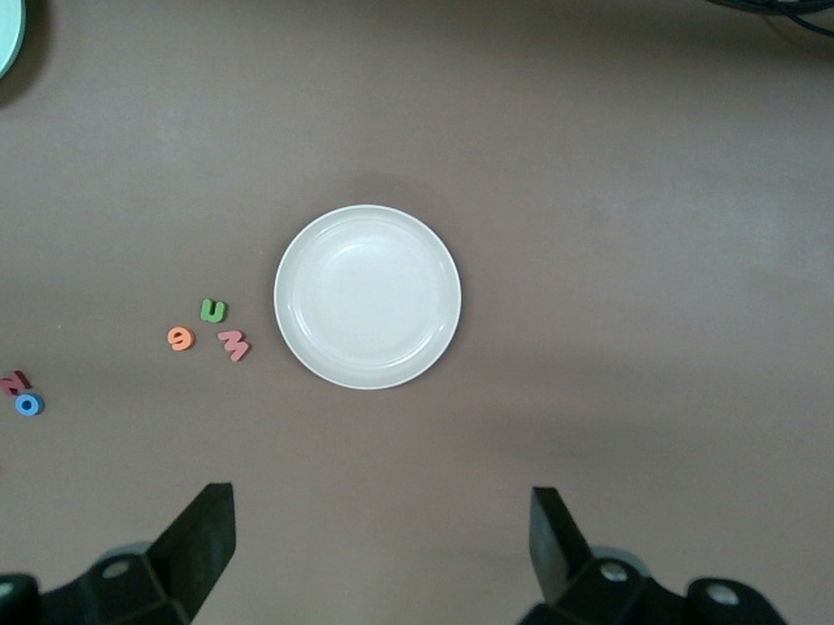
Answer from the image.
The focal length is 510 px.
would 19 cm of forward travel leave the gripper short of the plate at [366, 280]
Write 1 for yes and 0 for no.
1
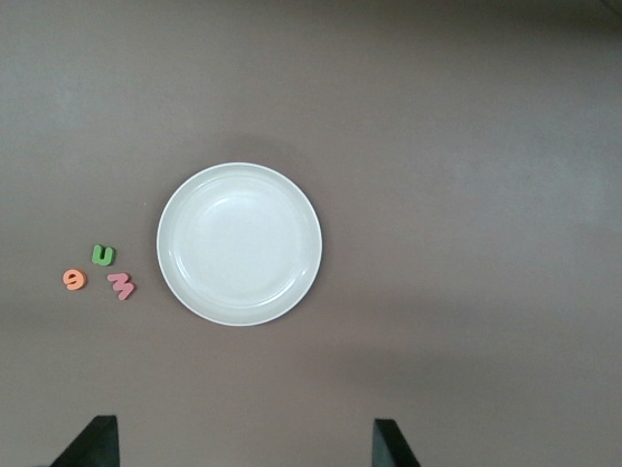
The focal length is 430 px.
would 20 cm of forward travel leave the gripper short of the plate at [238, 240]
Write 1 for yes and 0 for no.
1
